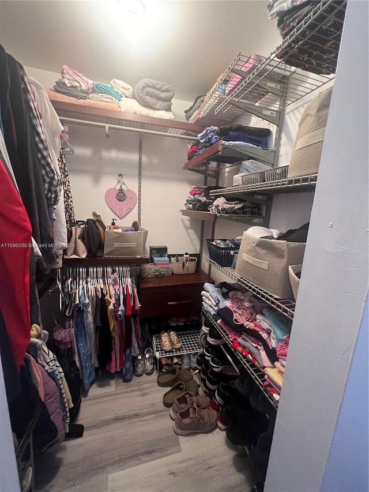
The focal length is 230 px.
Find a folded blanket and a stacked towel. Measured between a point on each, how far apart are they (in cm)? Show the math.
Folded blanket: pixel (142, 110), depth ≈ 173.7 cm
Stacked towel: pixel (154, 94), depth ≈ 173.9 cm
Difference across the image ≈ 14.9 cm
Depth difference = 173.9 - 173.7 = 0.2 cm
Total distance = √(difference across the image² + depth difference²) = √(14.9² + 0.2²) = 14.9 cm
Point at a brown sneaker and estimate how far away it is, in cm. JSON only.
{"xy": [195, 420], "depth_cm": 144.2}
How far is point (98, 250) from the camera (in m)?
1.762
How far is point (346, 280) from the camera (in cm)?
66.3
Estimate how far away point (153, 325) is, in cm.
206.7
